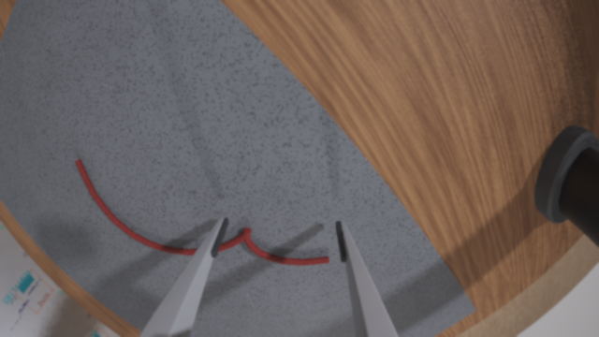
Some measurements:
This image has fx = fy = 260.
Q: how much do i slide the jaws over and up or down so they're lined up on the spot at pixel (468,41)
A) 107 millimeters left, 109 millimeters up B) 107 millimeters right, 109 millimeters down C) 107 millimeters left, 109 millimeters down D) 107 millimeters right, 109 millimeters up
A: D) 107 millimeters right, 109 millimeters up
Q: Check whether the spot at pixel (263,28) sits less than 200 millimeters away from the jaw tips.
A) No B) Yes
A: B) Yes
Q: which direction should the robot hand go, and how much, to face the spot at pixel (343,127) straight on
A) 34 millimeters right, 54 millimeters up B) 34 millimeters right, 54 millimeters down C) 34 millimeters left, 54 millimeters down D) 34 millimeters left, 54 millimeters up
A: A) 34 millimeters right, 54 millimeters up
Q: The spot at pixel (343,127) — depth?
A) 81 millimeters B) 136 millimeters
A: B) 136 millimeters
